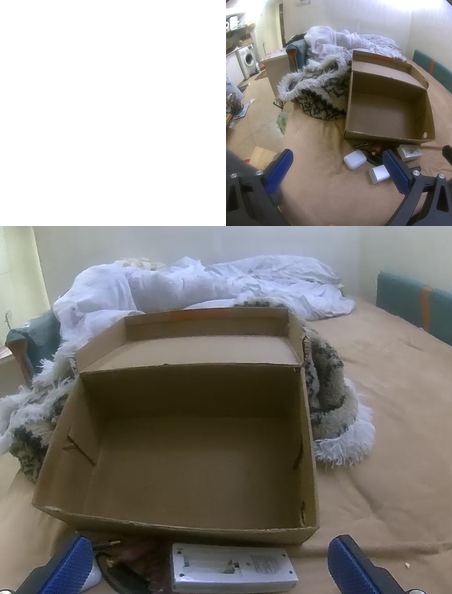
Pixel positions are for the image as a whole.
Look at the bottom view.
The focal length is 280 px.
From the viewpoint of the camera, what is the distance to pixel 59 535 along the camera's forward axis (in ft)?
0.95

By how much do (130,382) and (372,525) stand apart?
34.5 centimetres

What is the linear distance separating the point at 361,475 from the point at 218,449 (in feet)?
0.66

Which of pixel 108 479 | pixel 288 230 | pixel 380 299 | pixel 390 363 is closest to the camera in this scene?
pixel 108 479

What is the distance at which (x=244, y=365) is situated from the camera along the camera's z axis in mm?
316

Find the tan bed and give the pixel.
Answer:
[445, 469]

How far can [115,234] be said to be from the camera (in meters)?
1.41

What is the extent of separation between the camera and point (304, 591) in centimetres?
22.7

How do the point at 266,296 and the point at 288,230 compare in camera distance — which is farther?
the point at 288,230

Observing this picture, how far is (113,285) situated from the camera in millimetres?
714

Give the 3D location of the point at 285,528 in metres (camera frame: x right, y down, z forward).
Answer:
(0.068, 0.130, 0.294)

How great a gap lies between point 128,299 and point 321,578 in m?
0.83

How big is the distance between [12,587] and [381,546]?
1.451 ft

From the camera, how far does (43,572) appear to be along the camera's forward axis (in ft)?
0.21

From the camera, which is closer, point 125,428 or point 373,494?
point 373,494

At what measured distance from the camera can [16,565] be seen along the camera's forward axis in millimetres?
245

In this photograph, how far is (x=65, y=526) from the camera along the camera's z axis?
30.2cm

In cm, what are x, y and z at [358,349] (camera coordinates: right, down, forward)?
(39.7, -19.3, 78.0)
